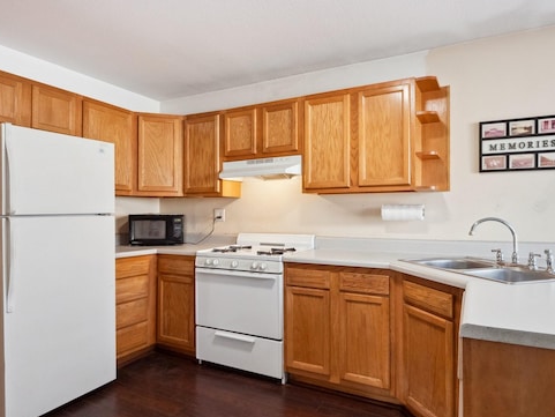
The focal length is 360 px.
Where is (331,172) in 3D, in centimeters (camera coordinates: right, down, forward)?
(40, -26, 268)

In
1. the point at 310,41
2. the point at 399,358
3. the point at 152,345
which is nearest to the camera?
the point at 399,358

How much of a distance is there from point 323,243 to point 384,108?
1.13 m

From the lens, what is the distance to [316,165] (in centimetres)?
273

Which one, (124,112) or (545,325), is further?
(124,112)

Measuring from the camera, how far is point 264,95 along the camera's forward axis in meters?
3.31

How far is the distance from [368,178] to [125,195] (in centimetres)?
217

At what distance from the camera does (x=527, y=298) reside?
119cm

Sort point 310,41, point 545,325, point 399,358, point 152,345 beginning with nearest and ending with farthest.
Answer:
point 545,325, point 399,358, point 310,41, point 152,345

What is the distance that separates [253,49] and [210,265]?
1.61 m

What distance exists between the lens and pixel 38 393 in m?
2.00

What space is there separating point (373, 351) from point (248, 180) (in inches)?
72.3

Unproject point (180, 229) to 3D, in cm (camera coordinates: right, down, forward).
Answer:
(-92, 20, 343)

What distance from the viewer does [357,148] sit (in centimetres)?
259

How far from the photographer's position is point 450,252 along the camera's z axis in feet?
8.19

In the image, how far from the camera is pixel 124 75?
3.16 metres

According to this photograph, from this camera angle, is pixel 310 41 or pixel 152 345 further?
pixel 152 345

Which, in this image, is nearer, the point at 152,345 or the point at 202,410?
the point at 202,410

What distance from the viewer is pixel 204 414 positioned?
2.09 meters

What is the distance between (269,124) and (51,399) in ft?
7.70

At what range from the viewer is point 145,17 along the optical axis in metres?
2.23

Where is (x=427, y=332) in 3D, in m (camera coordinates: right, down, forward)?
(0.80, 0.66, 1.89)

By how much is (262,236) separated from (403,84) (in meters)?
1.63
